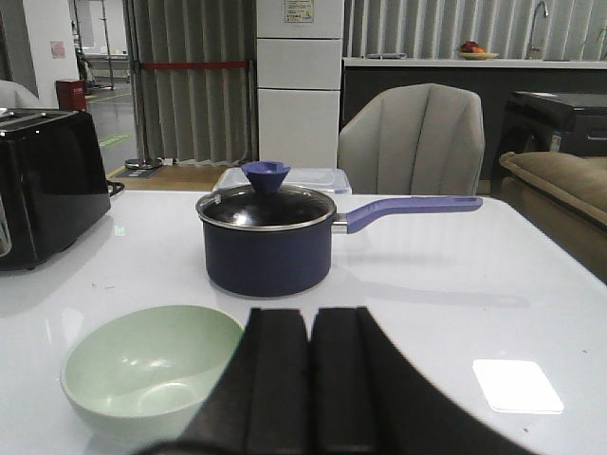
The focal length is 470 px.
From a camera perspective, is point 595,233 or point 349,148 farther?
point 349,148

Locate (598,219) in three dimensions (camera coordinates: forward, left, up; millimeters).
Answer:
(1227, -777, -8)

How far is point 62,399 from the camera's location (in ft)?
1.288

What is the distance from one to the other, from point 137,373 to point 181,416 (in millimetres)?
134

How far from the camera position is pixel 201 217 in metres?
0.539

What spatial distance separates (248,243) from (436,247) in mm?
320

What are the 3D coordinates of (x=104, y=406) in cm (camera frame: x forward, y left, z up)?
(38.5, 16.0, -15.5)

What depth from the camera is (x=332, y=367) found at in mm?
92

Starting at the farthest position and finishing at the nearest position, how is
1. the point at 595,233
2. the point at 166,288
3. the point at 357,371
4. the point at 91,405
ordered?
the point at 595,233
the point at 166,288
the point at 91,405
the point at 357,371

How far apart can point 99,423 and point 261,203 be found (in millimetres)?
315

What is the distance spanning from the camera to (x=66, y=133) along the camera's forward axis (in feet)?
2.151

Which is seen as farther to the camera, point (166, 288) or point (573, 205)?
point (573, 205)

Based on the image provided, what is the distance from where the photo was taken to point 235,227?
1.694 feet

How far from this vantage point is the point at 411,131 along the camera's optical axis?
1.621 metres

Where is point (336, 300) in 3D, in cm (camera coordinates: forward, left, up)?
(54.8, -4.2, -9.9)

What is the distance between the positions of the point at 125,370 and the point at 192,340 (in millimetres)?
63

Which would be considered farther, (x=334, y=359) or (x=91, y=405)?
(x=91, y=405)

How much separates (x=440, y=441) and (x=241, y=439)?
0.029 meters

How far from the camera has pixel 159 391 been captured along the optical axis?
1.324 ft

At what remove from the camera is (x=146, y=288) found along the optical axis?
56.8cm

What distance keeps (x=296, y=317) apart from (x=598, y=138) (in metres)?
2.051

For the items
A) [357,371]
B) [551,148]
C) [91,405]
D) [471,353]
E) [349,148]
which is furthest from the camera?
[551,148]

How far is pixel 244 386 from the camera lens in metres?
0.083
